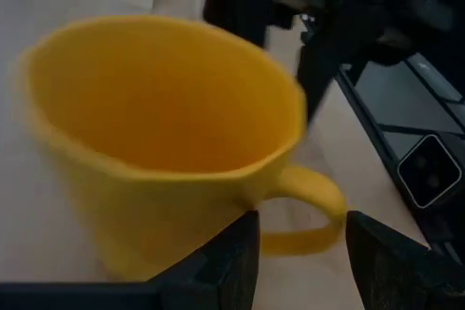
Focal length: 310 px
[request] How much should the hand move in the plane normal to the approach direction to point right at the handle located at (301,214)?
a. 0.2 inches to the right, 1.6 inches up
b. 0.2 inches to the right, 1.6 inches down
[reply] b
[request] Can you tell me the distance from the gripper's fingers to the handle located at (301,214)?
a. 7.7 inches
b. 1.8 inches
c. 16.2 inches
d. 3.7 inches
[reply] d
